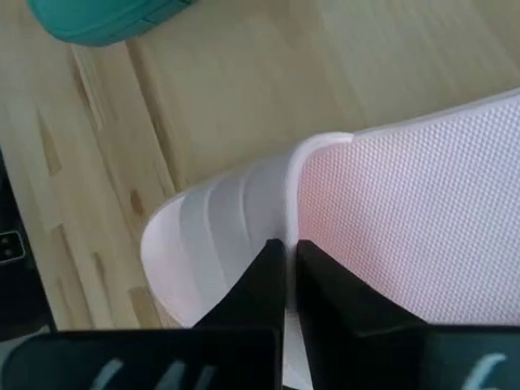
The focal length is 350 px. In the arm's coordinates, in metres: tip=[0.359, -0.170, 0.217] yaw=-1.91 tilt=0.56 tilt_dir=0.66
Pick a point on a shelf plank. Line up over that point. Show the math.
Shelf plank: pixel (232, 98)
Where the gripper would land: (389, 202)
Gap right in the image: about -0.160 m
Gap up in the image: about 0.107 m
Image right, in the arm's axes = (cos(yaw), sin(yaw)) = (cos(-1.91), sin(-1.91)) = (-0.333, -0.943)
Image up, in the arm's axes = (-sin(yaw), cos(yaw)) = (0.943, -0.333)
Move = gap right * image right + gap up * image up = -0.160 * (-0.333, -0.943) + 0.107 * (0.943, -0.333) = (0.154, 0.115) m
New position = tip + move = (0.359, -0.170) + (0.154, 0.115) = (0.513, -0.055) m
Distance to move = sqrt(0.154^2 + 0.115^2) = 0.192 m
Lined up already (within 0.02 m)? 0.192 >= 0.02, so no
